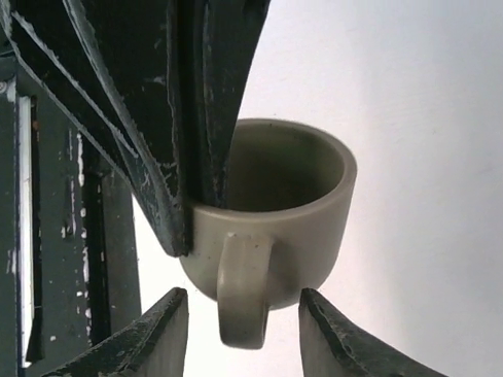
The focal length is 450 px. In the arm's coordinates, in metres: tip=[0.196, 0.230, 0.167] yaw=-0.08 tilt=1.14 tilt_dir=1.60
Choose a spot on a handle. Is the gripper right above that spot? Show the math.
Handle: at (243, 272)
Where the gripper would land: (243, 297)
Gap right in the image ≈ 0.007 m
Gap up in the image ≈ 0.004 m
Image right, in the arm's axes = (cos(yaw), sin(yaw)) = (cos(-0.08), sin(-0.08)) = (0.997, -0.080)
Image up, in the arm's axes = (-sin(yaw), cos(yaw)) = (0.080, 0.997)
Move = gap right × image right + gap up × image up = 0.007 × (0.997, -0.080) + 0.004 × (0.080, 0.997) = (0.007, 0.003) m
Target = tip + move = (0.196, 0.230) + (0.007, 0.003) = (0.203, 0.233) m
Distance to move = √(0.007² + 0.003²) = 0.008 m
Lined up (within 0.02 m)? 0.008 < 0.02, so yes
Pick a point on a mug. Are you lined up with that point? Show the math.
Mug: at (267, 241)
Where the gripper would land: (243, 297)
Gap right in the image ≈ 0.013 m
Gap up in the image ≈ 0.013 m
Image right, in the arm's axes = (cos(yaw), sin(yaw)) = (cos(-0.08), sin(-0.08)) = (0.997, -0.080)
Image up, in the arm's axes = (-sin(yaw), cos(yaw)) = (0.080, 0.997)
Move = gap right × image right + gap up × image up = 0.013 × (0.997, -0.080) + 0.013 × (0.080, 0.997) = (0.014, 0.012) m
Target = tip + move = (0.196, 0.230) + (0.014, 0.012) = (0.210, 0.242) m
Distance to move = √(0.014² + 0.012²) = 0.018 m
Lined up (within 0.02 m)? 0.018 < 0.02, so yes
